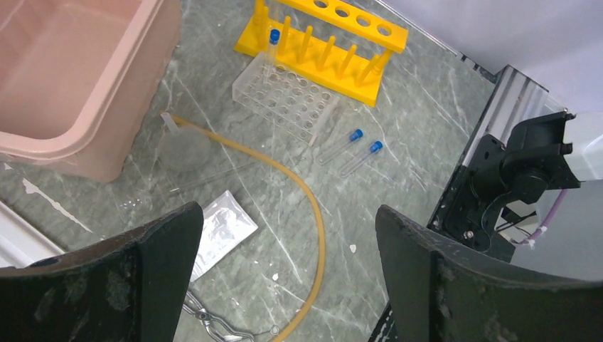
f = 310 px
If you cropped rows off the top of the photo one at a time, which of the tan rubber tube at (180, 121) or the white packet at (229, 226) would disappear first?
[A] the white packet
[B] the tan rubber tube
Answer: [B] the tan rubber tube
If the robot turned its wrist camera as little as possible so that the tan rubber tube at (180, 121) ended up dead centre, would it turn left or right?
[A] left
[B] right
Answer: [A] left
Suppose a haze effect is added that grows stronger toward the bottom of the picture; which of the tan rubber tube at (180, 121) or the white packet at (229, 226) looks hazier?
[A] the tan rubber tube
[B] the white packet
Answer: [B] the white packet
